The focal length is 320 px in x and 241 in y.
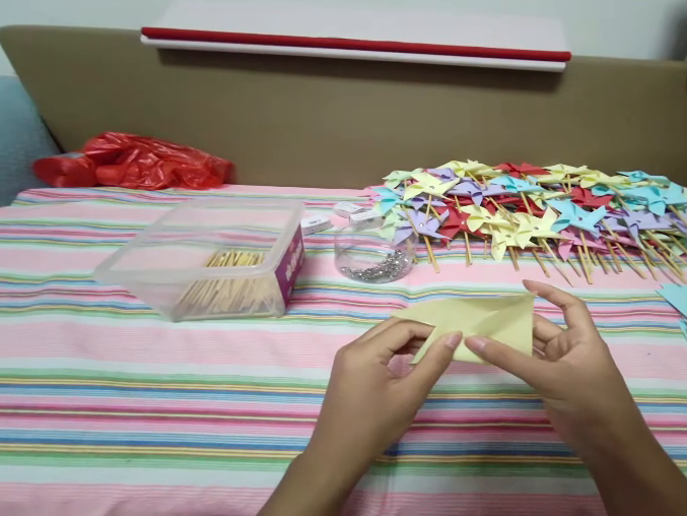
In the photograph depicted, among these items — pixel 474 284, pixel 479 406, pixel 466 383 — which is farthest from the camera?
pixel 474 284

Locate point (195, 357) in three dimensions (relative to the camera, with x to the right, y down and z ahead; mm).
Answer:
(-147, 140, 395)

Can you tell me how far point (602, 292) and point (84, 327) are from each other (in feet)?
2.16

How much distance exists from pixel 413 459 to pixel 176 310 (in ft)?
1.14

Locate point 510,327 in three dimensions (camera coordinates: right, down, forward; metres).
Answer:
(0.124, 0.069, 0.219)

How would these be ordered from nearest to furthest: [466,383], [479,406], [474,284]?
1. [479,406]
2. [466,383]
3. [474,284]

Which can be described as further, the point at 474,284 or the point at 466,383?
the point at 474,284

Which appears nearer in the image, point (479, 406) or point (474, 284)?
point (479, 406)

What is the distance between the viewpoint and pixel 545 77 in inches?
20.98

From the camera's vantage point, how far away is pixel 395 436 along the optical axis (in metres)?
0.20

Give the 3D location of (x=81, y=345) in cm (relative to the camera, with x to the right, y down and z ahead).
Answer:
(-27.0, 12.6, 43.4)

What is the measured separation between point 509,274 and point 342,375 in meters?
0.35

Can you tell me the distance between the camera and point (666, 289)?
1.244ft

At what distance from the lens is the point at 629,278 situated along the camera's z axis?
0.41 meters

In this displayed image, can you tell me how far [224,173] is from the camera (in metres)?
0.83

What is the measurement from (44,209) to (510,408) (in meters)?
0.91

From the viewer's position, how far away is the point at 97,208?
0.76 metres

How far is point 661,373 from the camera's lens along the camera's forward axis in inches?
10.94

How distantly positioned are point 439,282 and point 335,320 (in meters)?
0.17

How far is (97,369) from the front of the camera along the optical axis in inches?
15.88

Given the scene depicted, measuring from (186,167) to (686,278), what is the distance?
3.256ft

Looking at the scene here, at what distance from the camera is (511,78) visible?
56.4 cm
